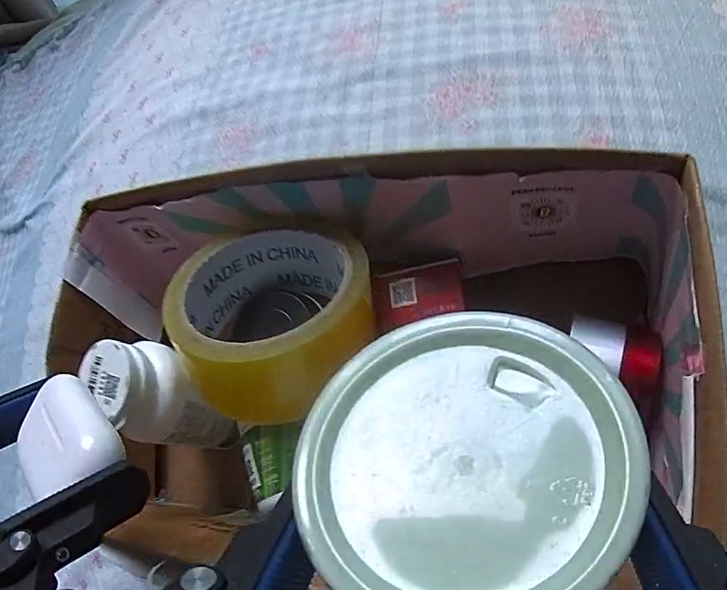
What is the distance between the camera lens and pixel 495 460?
8.0cm

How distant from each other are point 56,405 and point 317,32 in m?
0.346

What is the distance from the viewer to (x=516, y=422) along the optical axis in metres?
0.083

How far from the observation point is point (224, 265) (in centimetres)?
24.8

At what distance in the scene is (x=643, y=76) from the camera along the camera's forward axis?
27.5cm

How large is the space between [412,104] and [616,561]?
0.312m

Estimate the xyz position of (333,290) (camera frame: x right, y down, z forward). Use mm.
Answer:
(-15, -3, 251)

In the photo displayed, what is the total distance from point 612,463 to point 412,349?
0.144 ft

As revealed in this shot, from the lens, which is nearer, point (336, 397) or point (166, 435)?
point (336, 397)

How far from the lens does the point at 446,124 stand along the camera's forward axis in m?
0.311

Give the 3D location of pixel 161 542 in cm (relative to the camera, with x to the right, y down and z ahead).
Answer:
(-9.5, 10.4, 19.4)

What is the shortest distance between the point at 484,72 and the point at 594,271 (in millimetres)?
161

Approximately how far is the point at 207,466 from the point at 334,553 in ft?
0.800

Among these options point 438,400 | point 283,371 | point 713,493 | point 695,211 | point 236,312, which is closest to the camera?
point 438,400

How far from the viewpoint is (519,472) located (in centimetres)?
7.7

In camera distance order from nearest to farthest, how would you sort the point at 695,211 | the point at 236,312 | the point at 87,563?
the point at 695,211
the point at 236,312
the point at 87,563

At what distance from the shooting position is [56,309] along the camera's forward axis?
25.0 centimetres

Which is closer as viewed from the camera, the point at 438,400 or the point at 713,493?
the point at 438,400

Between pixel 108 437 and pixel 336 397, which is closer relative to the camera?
pixel 336 397

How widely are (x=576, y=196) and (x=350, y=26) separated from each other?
0.269 meters

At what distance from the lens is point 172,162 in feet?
1.285

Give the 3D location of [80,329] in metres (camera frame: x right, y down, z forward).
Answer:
(-0.166, 0.015, 0.263)

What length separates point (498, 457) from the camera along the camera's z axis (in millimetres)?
80
